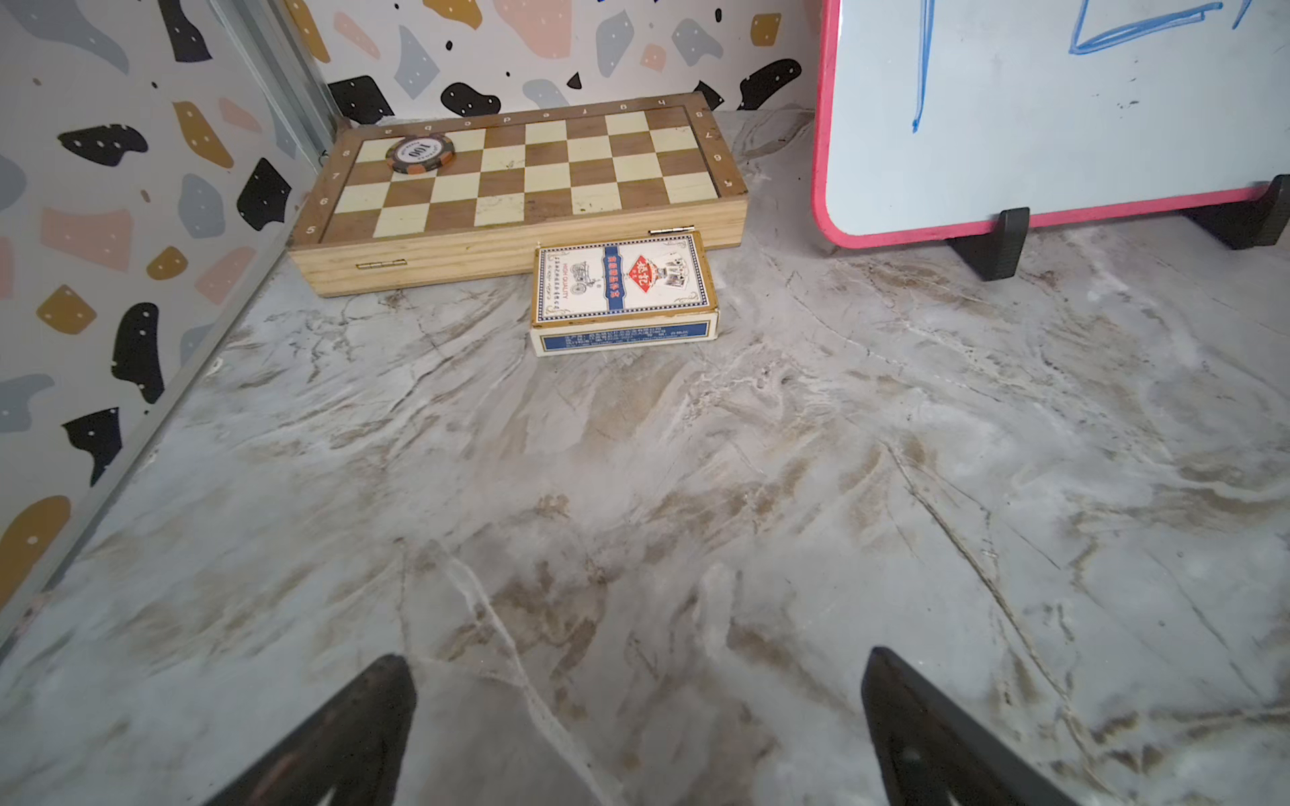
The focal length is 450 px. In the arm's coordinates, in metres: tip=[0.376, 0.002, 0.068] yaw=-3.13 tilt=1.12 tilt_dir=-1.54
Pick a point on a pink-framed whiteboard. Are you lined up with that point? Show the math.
Pink-framed whiteboard: pixel (902, 183)
Where the gripper would land if it went straight down: (646, 712)
Error right in the picture ~ 0.125 m
Error up in the picture ~ 0.197 m
Picture right, in the arm's axes = (cos(yaw), sin(yaw)) = (cos(-3.13), sin(-3.13)) = (-1.000, -0.012)
Picture up, in the arm's axes = (-sin(yaw), cos(yaw)) = (0.012, -1.000)
Move = error right * picture right + error up * picture up = 0.125 * (-1.000, -0.012) + 0.197 * (0.012, -1.000) = (-0.123, -0.199) m
Goal = tip + move = (0.376, 0.002) + (-0.123, -0.199) = (0.253, -0.197) m
Distance to move = sqrt((-0.123)**2 + (-0.199)**2) = 0.234 m
Lined up (within 0.02 m)? 0.234 >= 0.02, so no
